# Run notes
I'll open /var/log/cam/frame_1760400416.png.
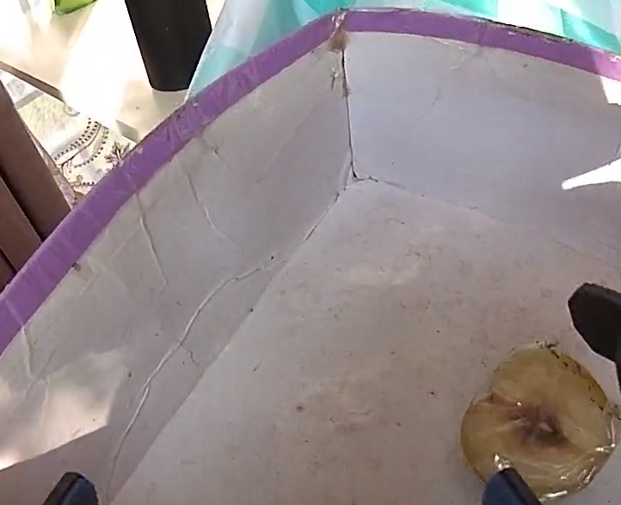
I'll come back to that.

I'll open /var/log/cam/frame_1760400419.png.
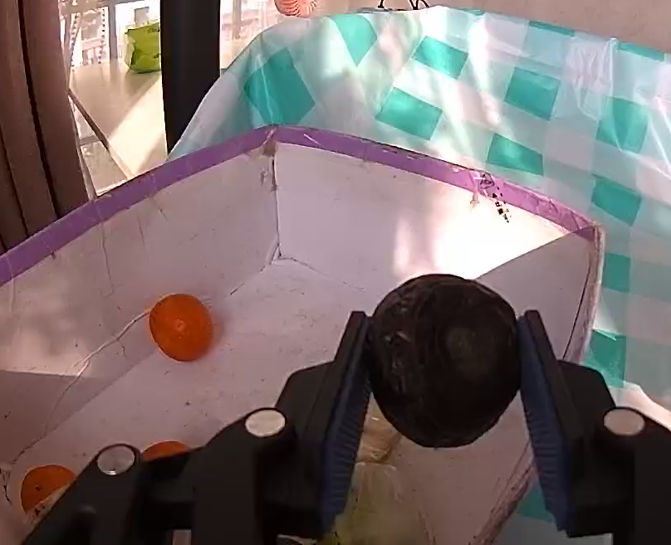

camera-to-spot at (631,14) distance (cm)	82.1
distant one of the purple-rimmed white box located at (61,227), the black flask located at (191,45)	black flask
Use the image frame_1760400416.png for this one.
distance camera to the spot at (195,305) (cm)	24.5
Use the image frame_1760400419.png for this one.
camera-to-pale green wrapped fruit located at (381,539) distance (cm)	20.2
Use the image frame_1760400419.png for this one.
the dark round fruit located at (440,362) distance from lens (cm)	10.2
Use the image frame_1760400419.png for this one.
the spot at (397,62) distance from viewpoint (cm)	49.4
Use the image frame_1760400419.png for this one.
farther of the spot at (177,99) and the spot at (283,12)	spot at (283,12)
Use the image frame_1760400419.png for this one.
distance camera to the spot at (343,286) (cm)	39.7
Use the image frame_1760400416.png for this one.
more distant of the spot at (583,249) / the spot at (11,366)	spot at (583,249)
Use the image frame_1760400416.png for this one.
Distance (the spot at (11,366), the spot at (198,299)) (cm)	10.3
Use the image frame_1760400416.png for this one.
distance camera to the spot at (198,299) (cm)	24.5
